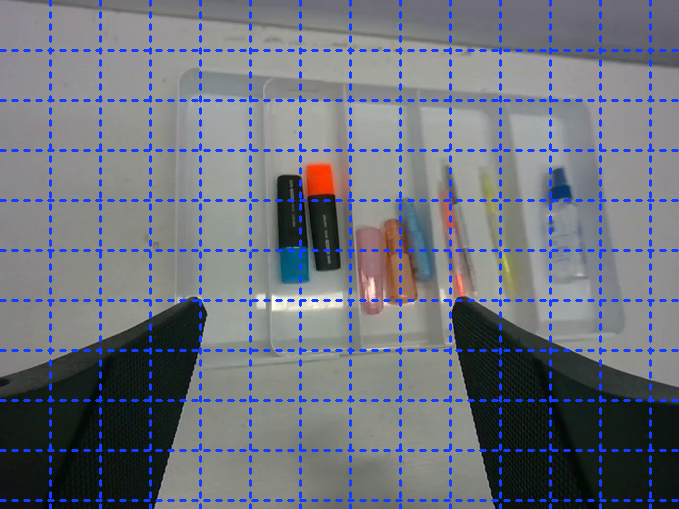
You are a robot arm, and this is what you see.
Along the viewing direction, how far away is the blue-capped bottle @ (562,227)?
about 45cm

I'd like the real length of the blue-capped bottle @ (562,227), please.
about 13cm

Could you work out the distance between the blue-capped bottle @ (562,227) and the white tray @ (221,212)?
about 36cm

